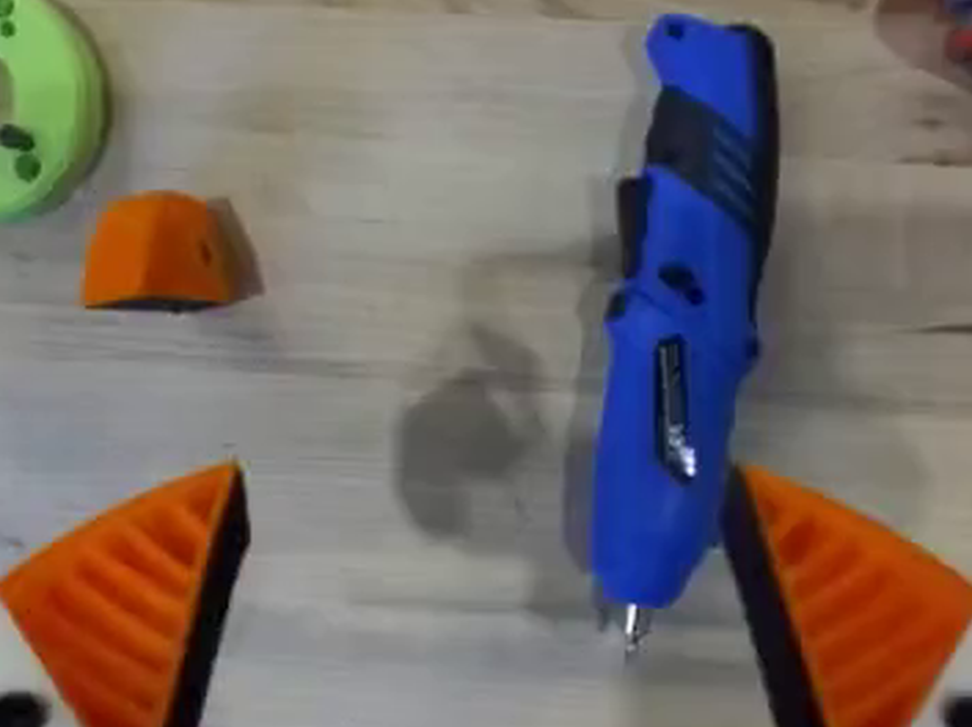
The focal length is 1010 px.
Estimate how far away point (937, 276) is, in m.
0.371
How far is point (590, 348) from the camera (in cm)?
38.2
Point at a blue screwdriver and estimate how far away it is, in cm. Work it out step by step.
Position in the image: (700, 194)
Edge pixels: (646, 633), (716, 26)
Apparent size = sqrt((716 - 646)^2 + (633 - 26)^2) = 611 px
Actual size ≈ 21.4 cm
Depth = focal length * actual size / apparent size = 1010 * 21.4 / 611 = 35.4 cm
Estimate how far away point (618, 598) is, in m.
0.359
